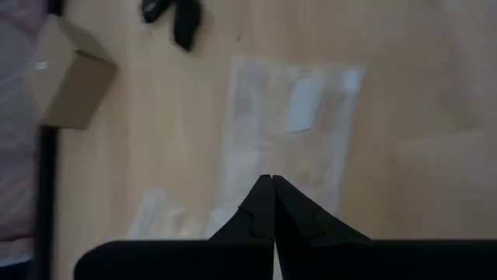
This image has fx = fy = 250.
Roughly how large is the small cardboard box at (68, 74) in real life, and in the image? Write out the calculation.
Actual span ≈ 13.5 cm
Edge pixels: (49, 125), (86, 31)
Span in the image = sqrt((86 - 49)^2 + (125 - 31)^2) = 101 px
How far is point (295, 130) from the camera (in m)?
0.193
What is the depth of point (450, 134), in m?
0.146
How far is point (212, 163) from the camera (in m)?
0.227
